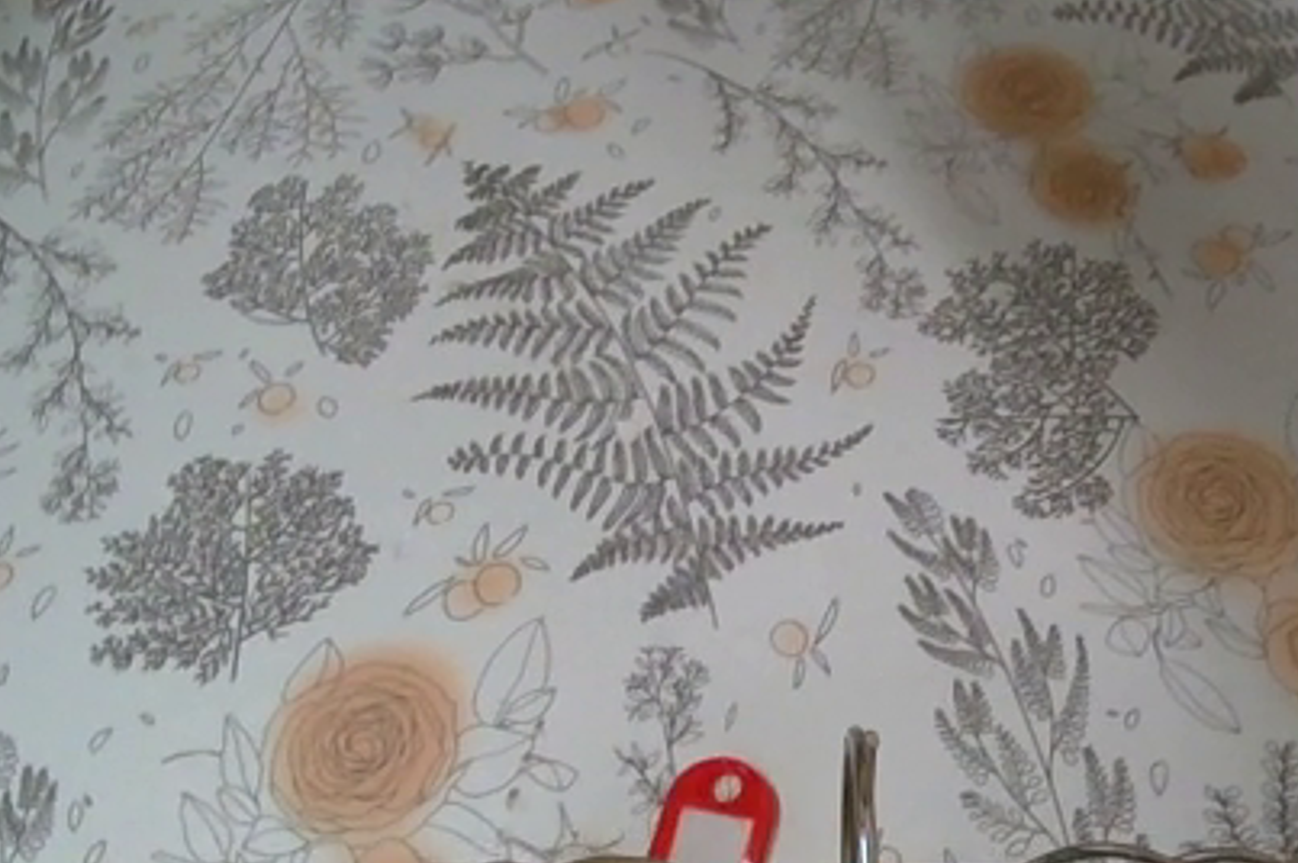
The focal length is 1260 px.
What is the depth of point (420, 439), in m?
0.30
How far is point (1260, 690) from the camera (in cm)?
26.5
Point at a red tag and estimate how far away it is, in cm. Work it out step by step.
Position in the image: (719, 796)
Edge pixels: (667, 799), (774, 835)
Span in pixels = sqrt((774 - 667)**2 + (835 - 799)**2) = 113 px
True span ~ 2.3 cm
Depth = focal length * true span / span in pixels = 1260 * 2.3 / 113 = 25.6 cm
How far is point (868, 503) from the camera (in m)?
0.29
